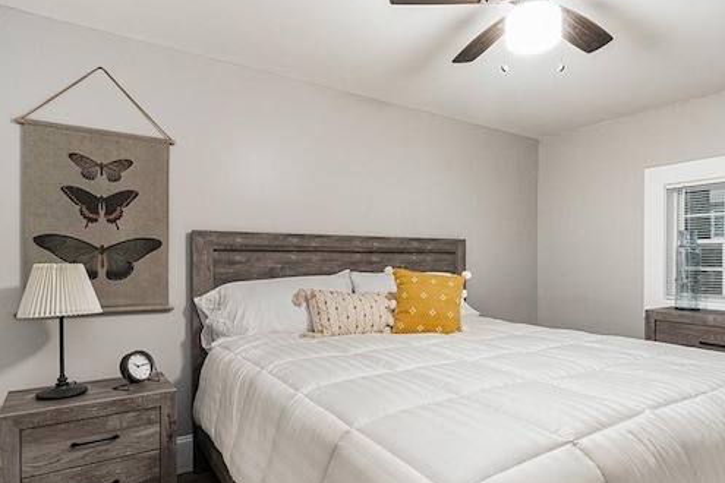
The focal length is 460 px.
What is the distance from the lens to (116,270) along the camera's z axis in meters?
2.54

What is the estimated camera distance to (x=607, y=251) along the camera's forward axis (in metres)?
3.86

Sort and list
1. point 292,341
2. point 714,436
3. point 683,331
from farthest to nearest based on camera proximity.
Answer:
point 683,331
point 292,341
point 714,436

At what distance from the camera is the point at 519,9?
176 centimetres

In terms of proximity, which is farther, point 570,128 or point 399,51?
point 570,128

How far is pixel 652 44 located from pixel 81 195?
3157 millimetres

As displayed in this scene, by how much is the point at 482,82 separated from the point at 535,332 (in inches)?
66.8

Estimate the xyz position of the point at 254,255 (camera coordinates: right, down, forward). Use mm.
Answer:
(-665, 88, 2929)

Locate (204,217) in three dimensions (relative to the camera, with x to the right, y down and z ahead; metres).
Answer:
(-0.93, -0.14, 2.81)

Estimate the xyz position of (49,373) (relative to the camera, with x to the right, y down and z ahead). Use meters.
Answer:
(-1.53, 0.65, 2.38)

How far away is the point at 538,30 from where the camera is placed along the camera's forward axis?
1780 millimetres

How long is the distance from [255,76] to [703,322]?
3.30m

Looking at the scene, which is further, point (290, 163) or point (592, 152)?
point (592, 152)

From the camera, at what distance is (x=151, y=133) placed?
8.78 feet

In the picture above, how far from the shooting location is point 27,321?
2.35 m

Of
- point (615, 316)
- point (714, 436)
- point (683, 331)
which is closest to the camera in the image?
point (714, 436)

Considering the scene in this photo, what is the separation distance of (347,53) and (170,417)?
6.98 feet

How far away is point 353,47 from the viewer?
8.67 feet

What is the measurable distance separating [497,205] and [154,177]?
2.82 m

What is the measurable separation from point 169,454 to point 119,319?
0.80 m

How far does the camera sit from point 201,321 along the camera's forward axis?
2.73m

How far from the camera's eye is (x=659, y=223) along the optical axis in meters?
3.50

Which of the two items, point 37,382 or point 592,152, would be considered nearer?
point 37,382
